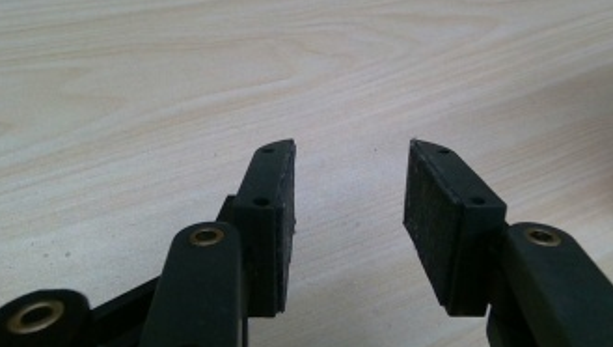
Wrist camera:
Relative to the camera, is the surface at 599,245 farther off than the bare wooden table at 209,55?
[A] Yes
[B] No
[B] No

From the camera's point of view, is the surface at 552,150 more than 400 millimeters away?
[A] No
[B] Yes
[A] No

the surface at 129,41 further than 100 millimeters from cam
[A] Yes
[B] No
[A] Yes

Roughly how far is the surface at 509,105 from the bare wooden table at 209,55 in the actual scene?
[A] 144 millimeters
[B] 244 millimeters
[A] 144 millimeters

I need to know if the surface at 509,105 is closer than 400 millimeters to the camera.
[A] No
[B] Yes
[B] Yes

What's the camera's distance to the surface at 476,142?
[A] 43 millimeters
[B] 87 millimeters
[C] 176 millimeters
[C] 176 millimeters

